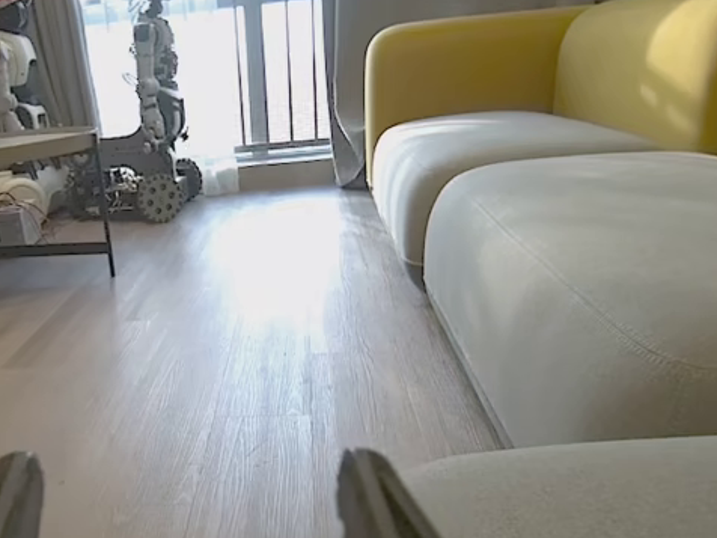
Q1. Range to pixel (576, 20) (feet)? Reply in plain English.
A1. The camera sees pixel (576, 20) at a depth of 8.7 ft.

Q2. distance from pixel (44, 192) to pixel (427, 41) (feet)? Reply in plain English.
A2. Pixel (427, 41) lies at a distance from pixel (44, 192) of about 5.5 ft.

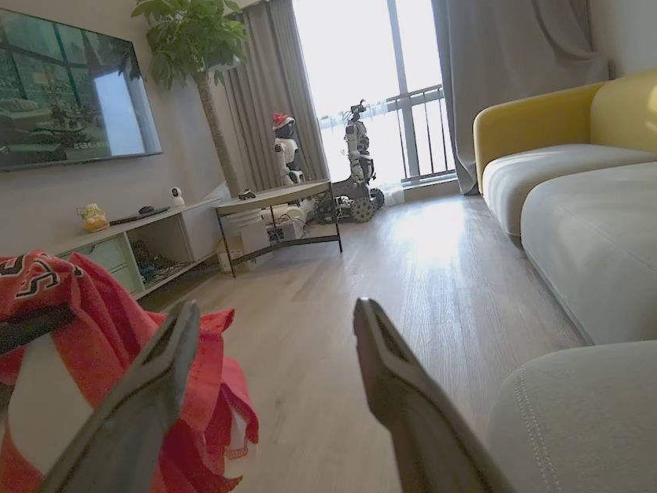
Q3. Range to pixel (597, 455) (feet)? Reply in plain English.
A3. The camera sees pixel (597, 455) at a depth of 1.1 ft.

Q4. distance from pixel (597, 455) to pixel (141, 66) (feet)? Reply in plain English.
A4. Pixel (141, 66) lies at a distance from pixel (597, 455) of about 10.3 ft.

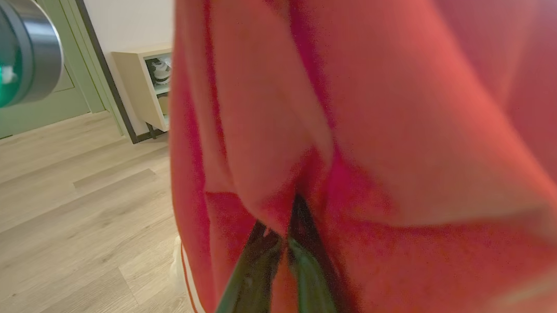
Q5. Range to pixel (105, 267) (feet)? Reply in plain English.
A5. The camera sees pixel (105, 267) at a depth of 2.4 ft.

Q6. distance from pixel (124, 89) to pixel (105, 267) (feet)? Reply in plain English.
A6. Pixel (105, 267) lies at a distance from pixel (124, 89) of about 3.4 ft.

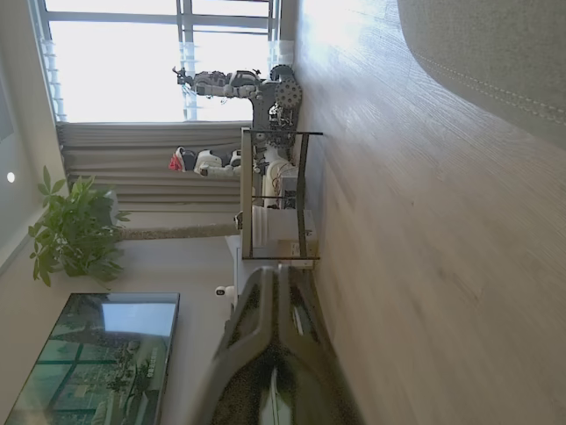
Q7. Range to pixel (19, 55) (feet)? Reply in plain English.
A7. The camera sees pixel (19, 55) at a depth of 11.3 ft.

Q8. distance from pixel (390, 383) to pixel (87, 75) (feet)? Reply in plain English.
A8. Pixel (87, 75) lies at a distance from pixel (390, 383) of about 11.4 ft.

